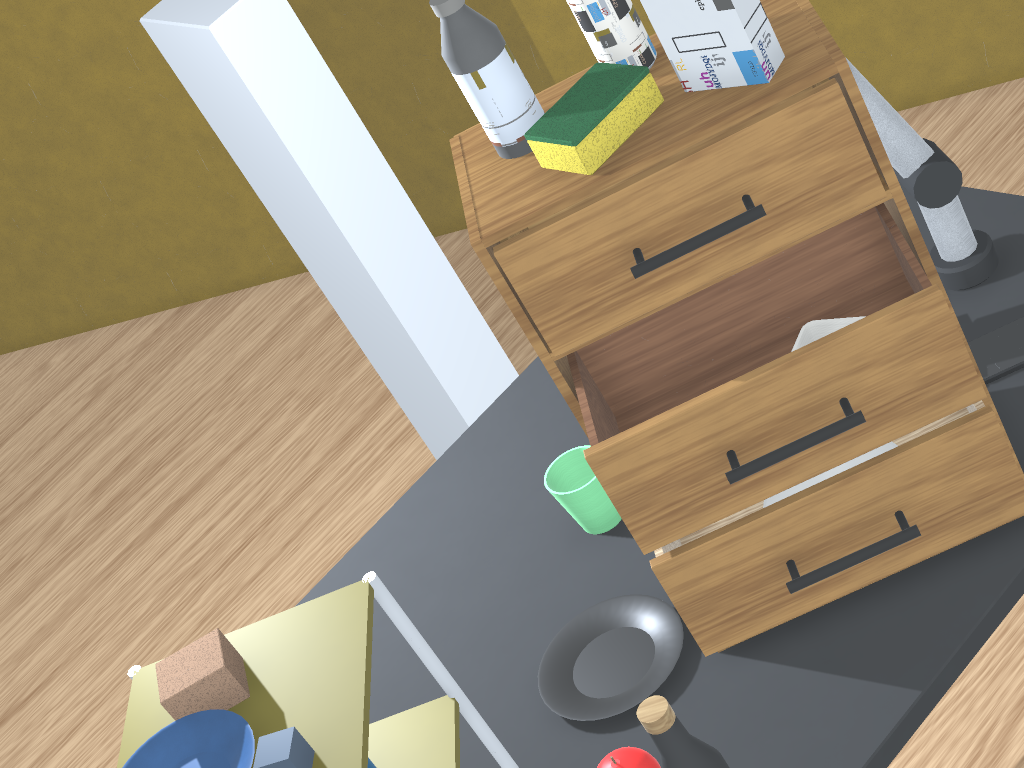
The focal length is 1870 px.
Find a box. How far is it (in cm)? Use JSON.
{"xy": [202, 677], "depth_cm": 168.4}
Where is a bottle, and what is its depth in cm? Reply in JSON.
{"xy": [488, 76], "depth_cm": 170.1}
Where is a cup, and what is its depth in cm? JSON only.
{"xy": [581, 492], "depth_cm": 217.0}
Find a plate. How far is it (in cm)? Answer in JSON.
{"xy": [610, 657], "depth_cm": 205.5}
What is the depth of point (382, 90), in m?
4.620
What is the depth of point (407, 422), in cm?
432.8
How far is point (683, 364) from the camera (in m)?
1.845
